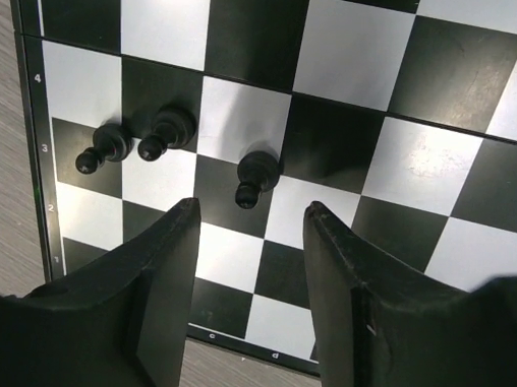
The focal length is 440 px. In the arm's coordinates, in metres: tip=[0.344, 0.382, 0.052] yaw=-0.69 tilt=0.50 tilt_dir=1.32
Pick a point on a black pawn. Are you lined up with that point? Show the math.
Black pawn: at (257, 166)
Where the gripper would land: (253, 194)
Gap right in the picture ≈ 0.001 m
Gap up in the picture ≈ 0.008 m
Picture right, in the arm's axes = (cos(yaw), sin(yaw)) = (cos(-0.69), sin(-0.69)) = (0.771, -0.637)
Picture up, in the arm's axes = (-sin(yaw), cos(yaw)) = (0.637, 0.771)
Move = gap right · picture right + gap up · picture up = 0.001 · (0.771, -0.637) + 0.008 · (0.637, 0.771) = (0.006, 0.006) m
Goal = tip + move = (0.344, 0.382) + (0.006, 0.006) = (0.350, 0.388) m
Length of the move = √(0.006² + 0.006²) = 0.008 m
Lined up (within 0.02 m)? 0.008 < 0.02, so yes
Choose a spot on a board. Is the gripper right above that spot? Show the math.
Board: at (438, 47)
Where the gripper would land: (253, 194)
Gap right in the picture ≈ 0.055 m
Gap up in the picture ≈ 0.053 m
Picture right, in the arm's axes = (cos(yaw), sin(yaw)) = (cos(-0.69), sin(-0.69)) = (0.771, -0.637)
Picture up, in the arm's axes = (-sin(yaw), cos(yaw)) = (0.637, 0.771)
Move = gap right · picture right + gap up · picture up = 0.055 · (0.771, -0.637) + 0.053 · (0.637, 0.771) = (0.076, 0.006) m
Goal = tip + move = (0.344, 0.382) + (0.076, 0.006) = (0.420, 0.388) m
Length of the move = √(0.076² + 0.006²) = 0.076 m
Lined up (within 0.02 m)? 0.076 ≥ 0.02, so no
